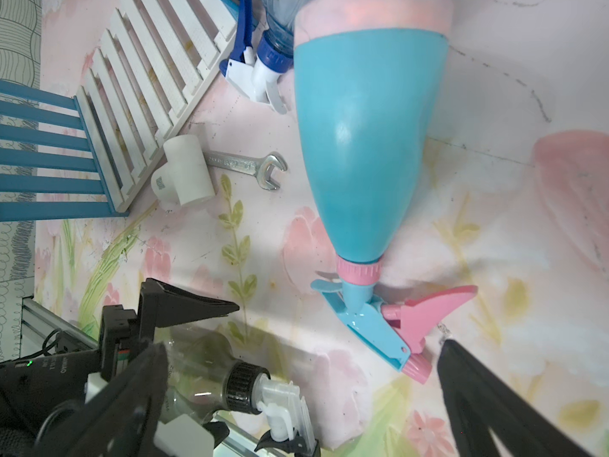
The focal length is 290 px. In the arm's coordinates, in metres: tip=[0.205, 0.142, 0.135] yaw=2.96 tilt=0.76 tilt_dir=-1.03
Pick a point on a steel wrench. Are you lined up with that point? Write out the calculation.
Steel wrench: pixel (259, 168)
Going straight down, the gripper lands at: (396, 286)
Gap right in the picture ~ -0.119 m
Gap up in the picture ~ 0.087 m
Picture right, in the arm's axes = (cos(yaw), sin(yaw)) = (cos(2.96), sin(2.96)) = (-0.984, 0.181)
Picture up, in the arm's axes = (-sin(yaw), cos(yaw)) = (-0.181, -0.984)
Move = gap right * picture right + gap up * picture up = -0.119 * (-0.984, 0.181) + 0.087 * (-0.181, -0.984) = (0.101, -0.107) m
New position = tip + move = (0.205, 0.142) + (0.101, -0.107) = (0.306, 0.035) m
Distance to move = sqrt(0.101**2 + (-0.107)**2) = 0.147 m
Lined up (within 0.02 m)? 0.147 >= 0.02, so no
